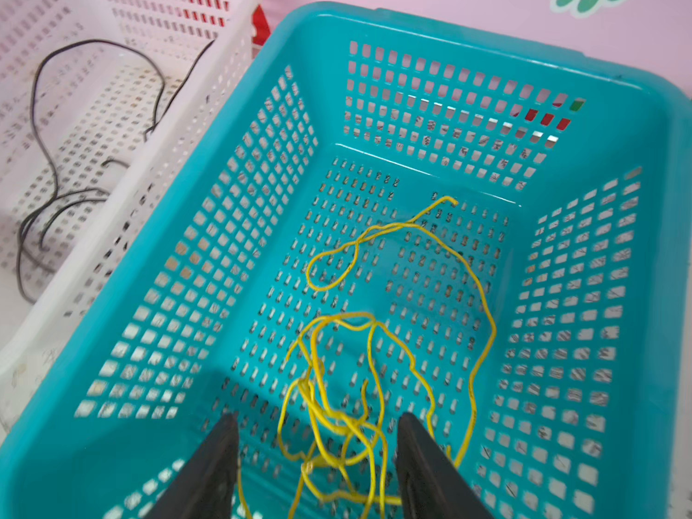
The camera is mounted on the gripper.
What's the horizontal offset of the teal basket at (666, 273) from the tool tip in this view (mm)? To be in line with the teal basket at (666, 273), the fingertips should slide 163 millimetres to the right.
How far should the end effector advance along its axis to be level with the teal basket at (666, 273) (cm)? Projected onto the approach axis, the distance from the fingertips to the teal basket at (666, 273) comes to 6 centimetres.
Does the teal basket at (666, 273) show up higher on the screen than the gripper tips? Yes.
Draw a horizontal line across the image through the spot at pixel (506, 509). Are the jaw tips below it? No.
